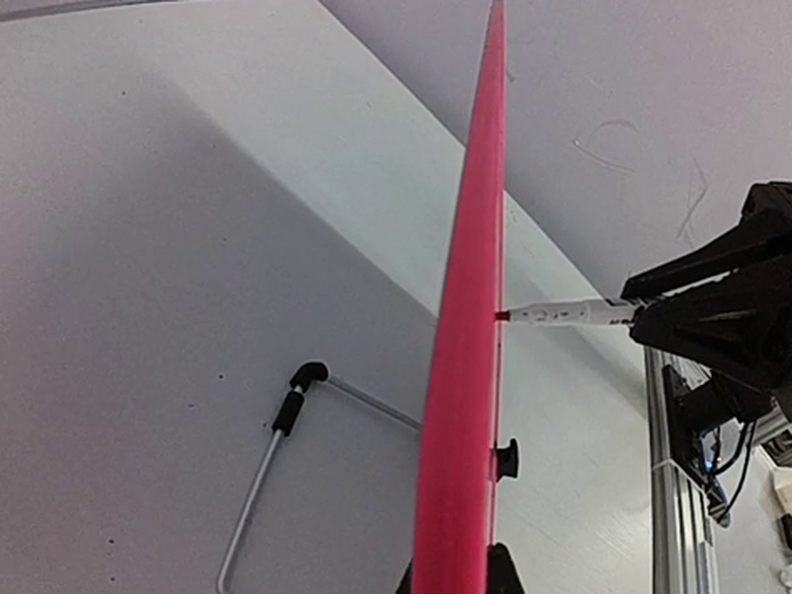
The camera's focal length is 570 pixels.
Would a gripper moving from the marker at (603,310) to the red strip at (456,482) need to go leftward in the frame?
Yes
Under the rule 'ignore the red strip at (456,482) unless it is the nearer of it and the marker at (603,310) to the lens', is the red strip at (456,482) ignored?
No
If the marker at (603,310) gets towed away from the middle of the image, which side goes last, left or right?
Left
